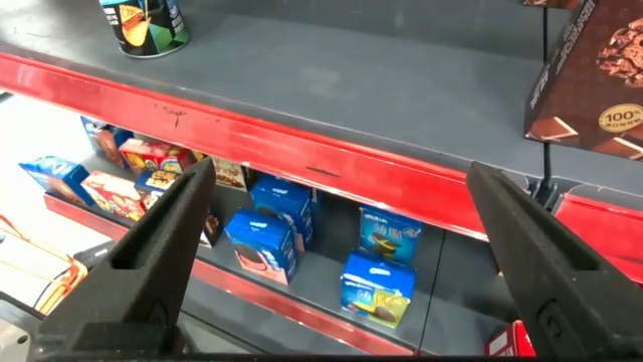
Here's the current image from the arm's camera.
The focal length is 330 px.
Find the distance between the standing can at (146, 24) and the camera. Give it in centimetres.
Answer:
Its depth is about 29 centimetres.
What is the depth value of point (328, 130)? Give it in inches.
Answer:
I'd estimate 9 inches.
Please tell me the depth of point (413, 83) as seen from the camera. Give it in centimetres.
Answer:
Point (413, 83) sits about 26 centimetres away.
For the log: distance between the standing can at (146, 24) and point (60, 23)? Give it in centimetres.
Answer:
About 17 centimetres.
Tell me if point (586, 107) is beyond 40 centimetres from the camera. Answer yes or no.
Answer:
no
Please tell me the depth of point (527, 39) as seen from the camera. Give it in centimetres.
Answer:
It's about 30 centimetres away.
